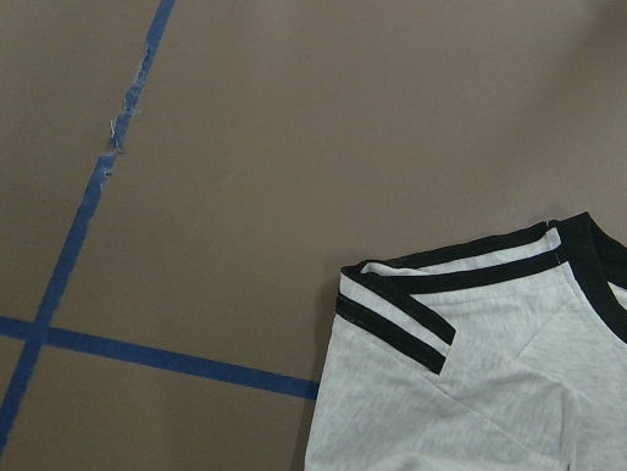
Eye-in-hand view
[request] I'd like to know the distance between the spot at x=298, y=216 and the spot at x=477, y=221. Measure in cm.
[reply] 12.1cm
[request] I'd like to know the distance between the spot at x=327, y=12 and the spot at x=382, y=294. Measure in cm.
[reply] 22.2cm
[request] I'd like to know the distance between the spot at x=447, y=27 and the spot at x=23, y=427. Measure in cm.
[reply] 38.9cm
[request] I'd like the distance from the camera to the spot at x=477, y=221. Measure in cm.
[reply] 37.9cm
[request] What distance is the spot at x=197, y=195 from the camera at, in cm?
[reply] 36.2cm
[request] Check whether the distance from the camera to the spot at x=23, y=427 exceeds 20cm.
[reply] yep
